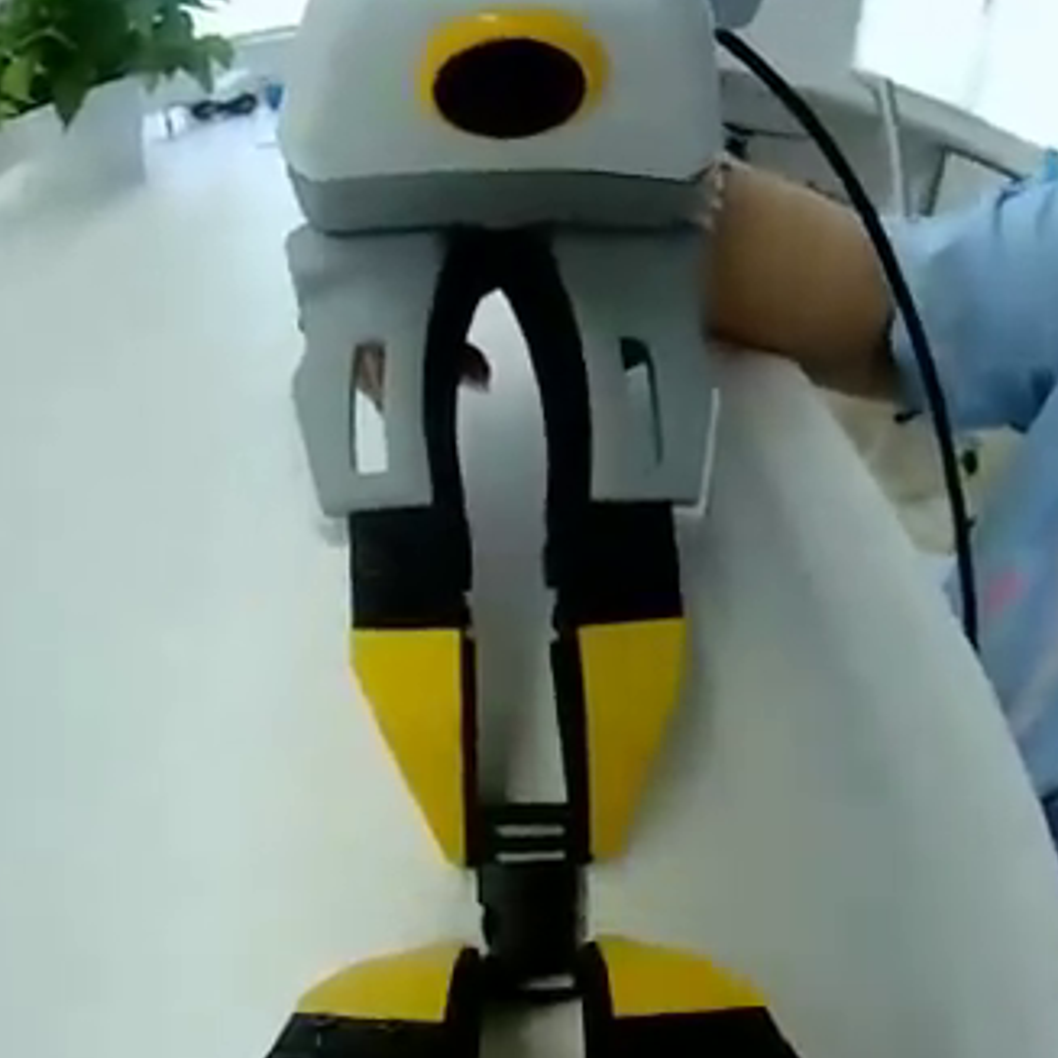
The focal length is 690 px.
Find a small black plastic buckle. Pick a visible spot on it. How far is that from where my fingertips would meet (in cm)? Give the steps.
Where the fingertips would meet: at (495, 891), depth ~ 12.4 cm
Small black plastic buckle: at (532, 868), depth ~ 13.2 cm
Ahead = object depth - fingertip depth = 13.2 - 12.4 = 0.8 cm
Right of the fingertips ~ 0.7 cm
Down from the fingertips ~ -0.2 cm
Total distance = sqrt(ahead**2 + right**2 + down**2) = sqrt(0.8**2 + 0.7**2 + (-0.2)**2) = 1.1 cm
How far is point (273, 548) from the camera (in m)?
0.194
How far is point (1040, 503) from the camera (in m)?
0.210
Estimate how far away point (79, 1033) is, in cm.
10.6
